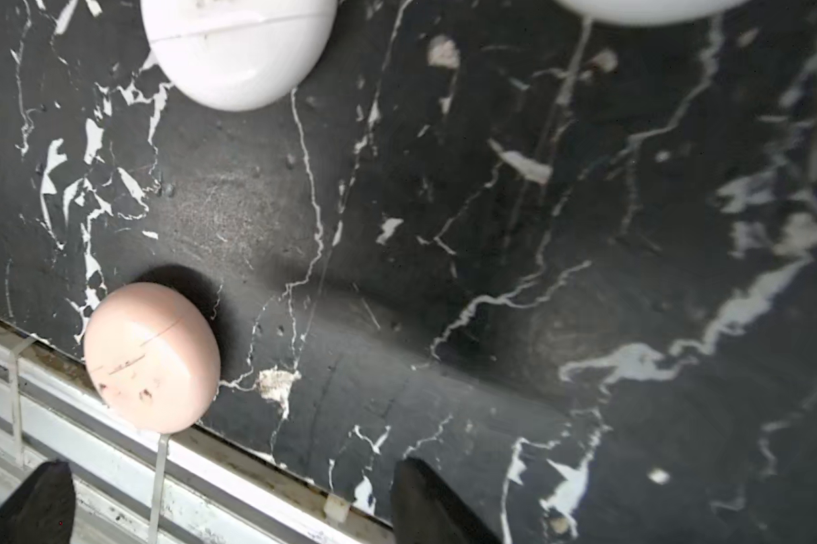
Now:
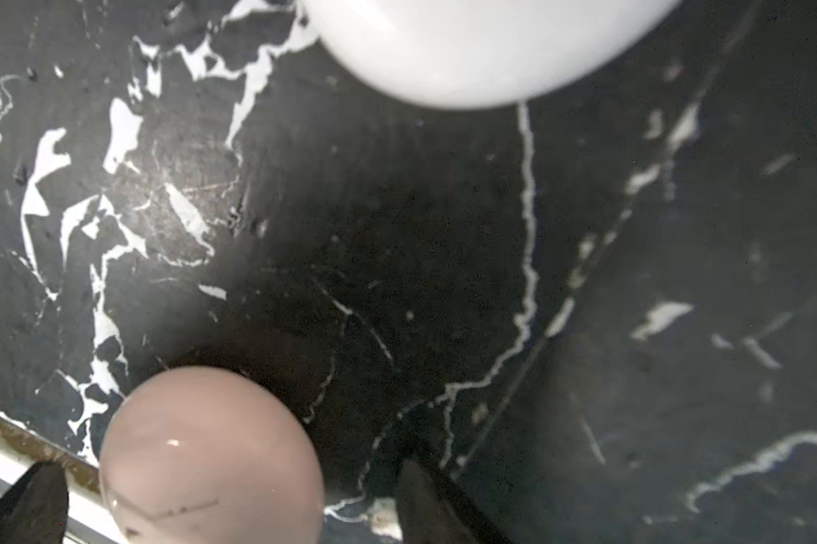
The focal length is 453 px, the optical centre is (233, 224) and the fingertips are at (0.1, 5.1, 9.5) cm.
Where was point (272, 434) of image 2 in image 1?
[178, 312]
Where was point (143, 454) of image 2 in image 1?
[104, 332]
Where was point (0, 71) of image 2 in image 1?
[26, 106]
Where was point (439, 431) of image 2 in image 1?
[287, 317]
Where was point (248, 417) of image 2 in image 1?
[165, 304]
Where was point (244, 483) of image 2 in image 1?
[161, 342]
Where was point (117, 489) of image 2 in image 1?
[92, 358]
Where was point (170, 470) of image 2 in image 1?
[119, 339]
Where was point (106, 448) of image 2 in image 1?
[86, 332]
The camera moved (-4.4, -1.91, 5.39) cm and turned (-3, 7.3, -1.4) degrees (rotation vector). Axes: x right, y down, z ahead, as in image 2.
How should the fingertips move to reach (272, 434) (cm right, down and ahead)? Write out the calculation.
In image 1: (178, 312)
Lens distortion: small
Corrected for the turn = (178, 312) rotated by (3, -7.3, 1.4) degrees = (117, 287)
Disparity in x = 117 − 272 = -155 px
Pixels from centre = 117 − 233 = -116 px
Depth = (focal length × move right − pixels from centre × move ahead) ÷ disparity = (453 × (-4.4) − (-116) × 5.39) ÷ (-155) = (-1993.2 − (-625.24)) ÷ (-155) = -1367.96 ÷ (-155) = 8.8 cm
Right of the camera ≈ 0.8 cm
Down from the camera ≈ 3.8 cm
Offset = (right, down, depth) − fingertips = (0.8, 3.8, 8.8) − (0.1, 5.1, 9.5) = (0.7, -1.3, -0.7) cm
Is that point where the fingertips would close? maybe
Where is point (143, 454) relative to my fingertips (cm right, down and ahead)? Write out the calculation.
In image 1: (104, 332)
Lens distortion: small
Corrected for the turn = (104, 332) rotated by (3, -7.3, 1.4) degrees = (38, 308)
Disparity in y = 308 − 454 = -146 px
Pixels from centre = 308 − 224 = 84 px
Depth = (focal length × move down − pixels from centre × move ahead) ÷ disparity = (453 × (-1.91) − 84 × 5.39) ÷ (-146) = (-865.23 − 452.76) ÷ (-146) = -1317.99 ÷ (-146) = 9.0 cm
Right of the camera ≈ -1.8 cm
Down from the camera ≈ 4.3 cm
Offset = (right, down, depth) − fingertips = (-1.8, 4.3, 9.0) − (0.1, 5.1, 9.5) = (-1.9, -0.8, -0.5) cm
Is that point where the fingertips would close? yes
